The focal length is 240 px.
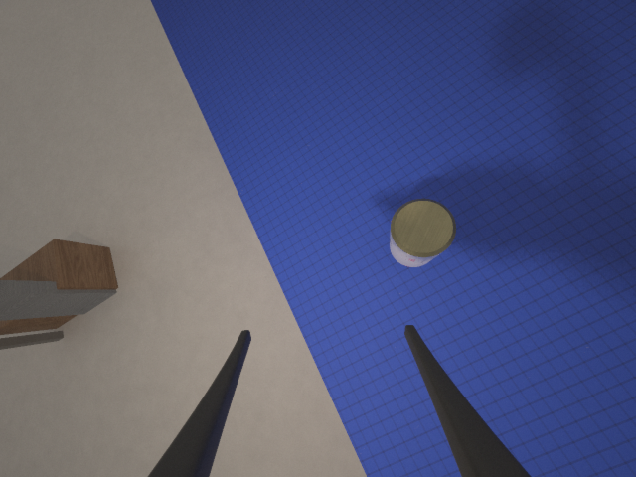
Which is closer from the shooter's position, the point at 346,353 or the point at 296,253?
the point at 346,353

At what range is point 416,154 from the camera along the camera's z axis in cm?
39.9

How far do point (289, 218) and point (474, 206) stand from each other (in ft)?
0.97

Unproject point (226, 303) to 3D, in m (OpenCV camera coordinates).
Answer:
(-0.438, 0.310, 1.148)

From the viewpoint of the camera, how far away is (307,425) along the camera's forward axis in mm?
941

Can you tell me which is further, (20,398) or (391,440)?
(20,398)

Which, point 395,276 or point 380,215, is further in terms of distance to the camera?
point 380,215

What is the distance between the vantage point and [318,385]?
0.96 m

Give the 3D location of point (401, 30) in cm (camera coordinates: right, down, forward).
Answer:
(15.9, -39.4, 45.6)

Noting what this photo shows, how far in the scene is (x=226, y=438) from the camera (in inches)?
40.05

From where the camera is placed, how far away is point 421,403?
327 mm

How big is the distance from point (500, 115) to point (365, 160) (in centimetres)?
21.4

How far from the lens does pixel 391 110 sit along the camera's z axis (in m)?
0.43

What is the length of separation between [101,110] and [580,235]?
2556 millimetres

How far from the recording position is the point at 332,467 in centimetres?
88.9

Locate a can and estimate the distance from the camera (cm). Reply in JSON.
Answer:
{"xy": [420, 232], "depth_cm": 25.7}

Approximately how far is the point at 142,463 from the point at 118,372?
0.43 metres

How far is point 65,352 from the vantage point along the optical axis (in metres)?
1.36
